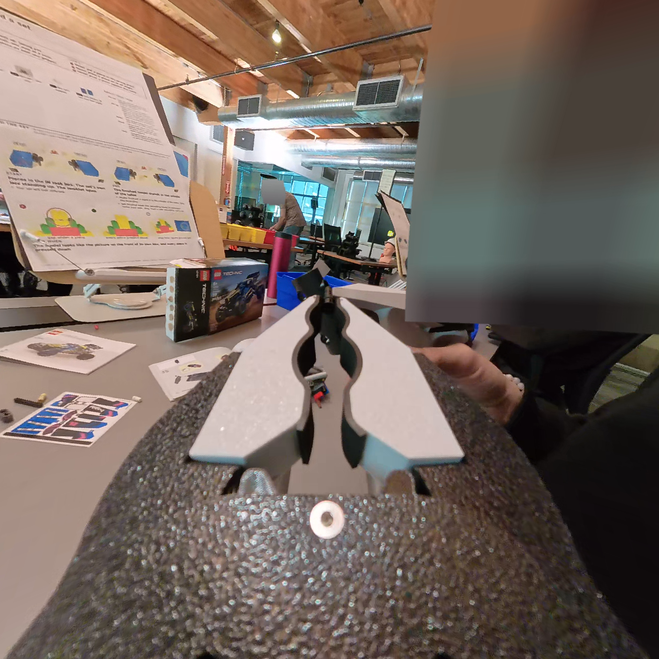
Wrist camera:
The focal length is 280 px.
How far off is the spot at (383, 175) from the spot at (448, 368)? Use inches. Answer in JSON. Answer: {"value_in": 168.2}
Guess how far the spot at (383, 175) is from the lens. Use inches. Answer in JSON. Answer: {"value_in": 150.7}
Based on this photo, what's the distance between the spot at (20, 461) and the spot at (154, 144)? Use inches. Answer in JSON. Answer: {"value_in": 24.1}
Could you estimate how far the spot at (448, 368) is from the camera? Use inches. Answer in JSON. Answer: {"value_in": 7.9}
